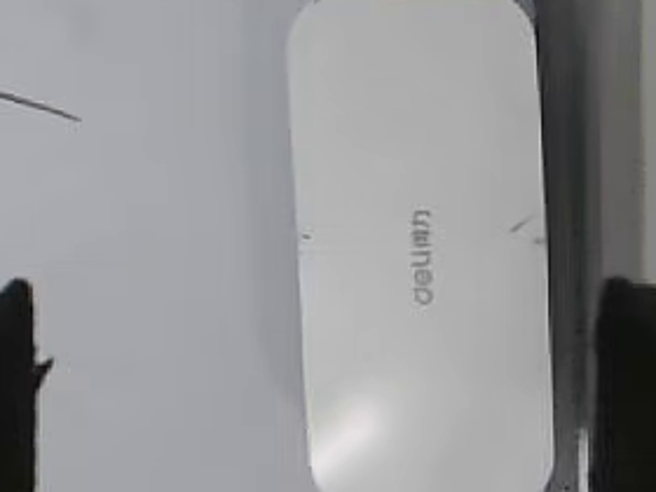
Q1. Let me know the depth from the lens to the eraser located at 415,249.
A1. 29.0 centimeters

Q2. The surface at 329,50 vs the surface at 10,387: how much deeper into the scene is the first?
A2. 17.6 centimeters

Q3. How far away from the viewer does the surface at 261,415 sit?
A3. 32.0 centimeters

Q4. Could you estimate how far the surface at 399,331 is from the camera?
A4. 29.4 centimeters

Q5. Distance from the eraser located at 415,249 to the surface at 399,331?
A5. 2.1 centimeters

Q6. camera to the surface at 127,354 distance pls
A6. 32.1 centimeters

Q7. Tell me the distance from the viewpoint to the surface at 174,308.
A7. 31.8 centimeters

